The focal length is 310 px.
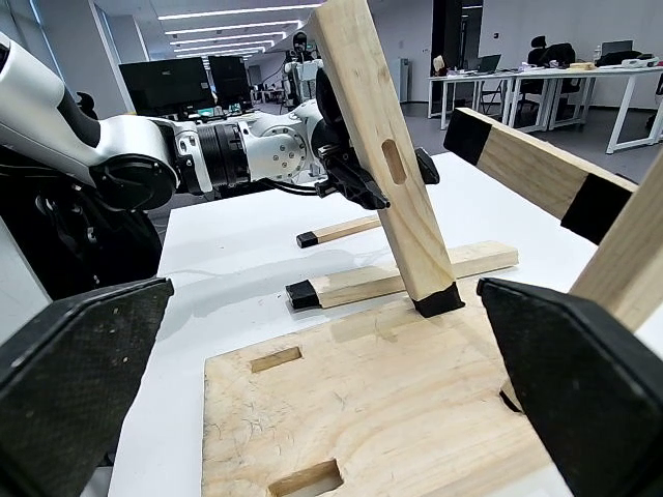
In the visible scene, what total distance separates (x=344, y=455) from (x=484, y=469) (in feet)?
0.241

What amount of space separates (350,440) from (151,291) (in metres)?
0.151

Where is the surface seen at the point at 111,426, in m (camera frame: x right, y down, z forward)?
(-0.049, 0.035, 0.071)

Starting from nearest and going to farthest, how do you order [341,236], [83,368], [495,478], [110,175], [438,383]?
1. [83,368]
2. [495,478]
3. [438,383]
4. [110,175]
5. [341,236]

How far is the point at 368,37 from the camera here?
219 millimetres

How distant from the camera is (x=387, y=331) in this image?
10.45 inches

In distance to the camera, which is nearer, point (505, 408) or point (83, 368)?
point (83, 368)

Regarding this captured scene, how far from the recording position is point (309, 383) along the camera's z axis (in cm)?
22.4

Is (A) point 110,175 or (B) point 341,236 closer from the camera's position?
(A) point 110,175

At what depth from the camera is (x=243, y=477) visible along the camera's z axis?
17.5 centimetres

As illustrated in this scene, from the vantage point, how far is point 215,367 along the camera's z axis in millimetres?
251

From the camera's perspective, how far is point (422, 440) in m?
0.179

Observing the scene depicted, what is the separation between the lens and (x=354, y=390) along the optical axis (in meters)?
0.215

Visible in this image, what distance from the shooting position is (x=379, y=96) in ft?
0.753

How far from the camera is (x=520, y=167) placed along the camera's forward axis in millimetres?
195

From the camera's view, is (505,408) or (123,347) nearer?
(123,347)

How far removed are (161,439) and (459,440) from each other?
19.4 cm

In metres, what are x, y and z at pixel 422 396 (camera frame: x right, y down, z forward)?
(0.062, 0.082, 0.205)

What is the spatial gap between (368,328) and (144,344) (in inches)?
8.16

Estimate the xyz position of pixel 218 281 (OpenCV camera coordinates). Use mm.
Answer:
(-141, 15, 405)

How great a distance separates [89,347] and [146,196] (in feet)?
0.917

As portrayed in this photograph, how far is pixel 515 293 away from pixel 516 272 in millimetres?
306

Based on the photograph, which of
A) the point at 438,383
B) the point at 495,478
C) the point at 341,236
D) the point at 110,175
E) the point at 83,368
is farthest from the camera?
the point at 341,236
